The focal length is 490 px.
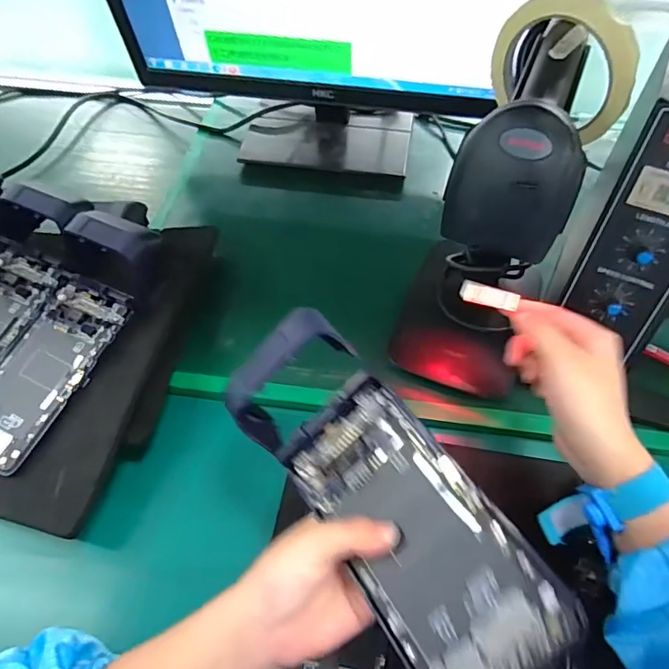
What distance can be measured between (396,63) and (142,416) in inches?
17.64

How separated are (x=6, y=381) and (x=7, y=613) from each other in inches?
8.95

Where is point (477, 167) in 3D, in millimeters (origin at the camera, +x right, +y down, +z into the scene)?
(79, -89, 275)

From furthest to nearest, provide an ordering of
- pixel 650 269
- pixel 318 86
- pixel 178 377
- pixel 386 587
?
pixel 318 86
pixel 178 377
pixel 650 269
pixel 386 587

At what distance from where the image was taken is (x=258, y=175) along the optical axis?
64.7 cm

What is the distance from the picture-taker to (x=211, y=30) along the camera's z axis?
1.830ft

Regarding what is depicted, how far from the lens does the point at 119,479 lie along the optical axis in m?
0.41

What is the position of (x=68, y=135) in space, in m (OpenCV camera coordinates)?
(-0.360, -0.264, 0.713)

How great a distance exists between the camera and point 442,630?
0.681 ft

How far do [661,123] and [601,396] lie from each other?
0.17m

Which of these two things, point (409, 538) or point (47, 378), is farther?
point (47, 378)

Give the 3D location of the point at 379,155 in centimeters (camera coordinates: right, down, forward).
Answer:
(6.3, -23.5, 68.5)

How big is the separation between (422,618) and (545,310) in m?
0.21

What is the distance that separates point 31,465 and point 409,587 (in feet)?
1.02

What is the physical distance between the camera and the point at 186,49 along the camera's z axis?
58.1 cm

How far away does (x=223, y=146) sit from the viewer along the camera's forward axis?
660mm

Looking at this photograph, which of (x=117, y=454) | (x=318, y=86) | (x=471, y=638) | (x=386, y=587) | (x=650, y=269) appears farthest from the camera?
(x=318, y=86)

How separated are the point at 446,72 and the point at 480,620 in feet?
1.74

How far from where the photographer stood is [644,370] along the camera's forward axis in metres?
0.46

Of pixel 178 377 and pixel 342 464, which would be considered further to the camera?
pixel 178 377

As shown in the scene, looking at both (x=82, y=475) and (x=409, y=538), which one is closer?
(x=409, y=538)

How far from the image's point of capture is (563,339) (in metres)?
0.31

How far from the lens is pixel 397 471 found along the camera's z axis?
25.4cm
